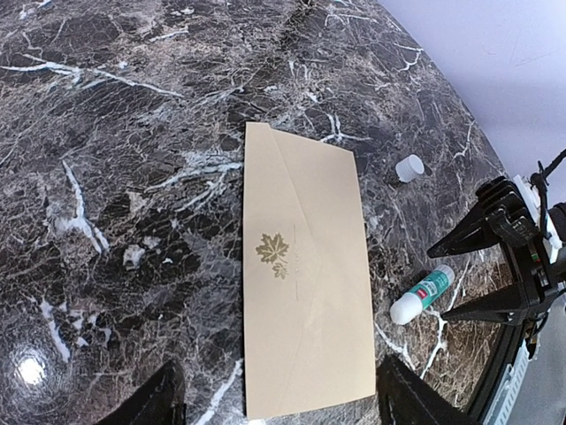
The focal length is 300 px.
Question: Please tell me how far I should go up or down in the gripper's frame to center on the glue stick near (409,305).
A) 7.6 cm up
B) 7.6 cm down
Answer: B

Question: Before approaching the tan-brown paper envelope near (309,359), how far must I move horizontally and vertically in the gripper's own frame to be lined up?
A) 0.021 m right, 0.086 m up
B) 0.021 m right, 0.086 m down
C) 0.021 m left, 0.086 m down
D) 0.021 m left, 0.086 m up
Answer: B

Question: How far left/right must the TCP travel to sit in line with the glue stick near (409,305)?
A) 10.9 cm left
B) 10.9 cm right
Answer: B

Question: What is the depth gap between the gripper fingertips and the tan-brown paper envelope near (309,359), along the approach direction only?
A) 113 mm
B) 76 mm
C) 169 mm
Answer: B

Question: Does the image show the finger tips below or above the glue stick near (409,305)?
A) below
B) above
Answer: A

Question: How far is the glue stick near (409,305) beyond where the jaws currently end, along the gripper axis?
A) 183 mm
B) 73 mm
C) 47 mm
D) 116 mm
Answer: D

